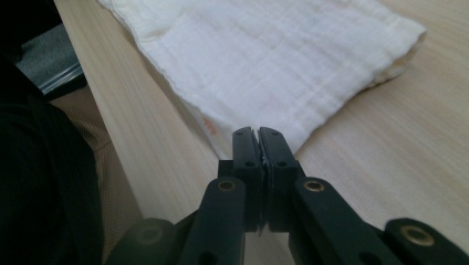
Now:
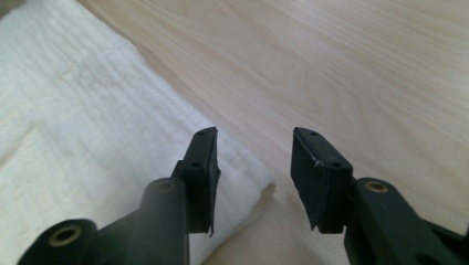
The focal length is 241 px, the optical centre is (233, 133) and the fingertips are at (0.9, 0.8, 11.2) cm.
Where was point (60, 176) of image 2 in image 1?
[214, 44]
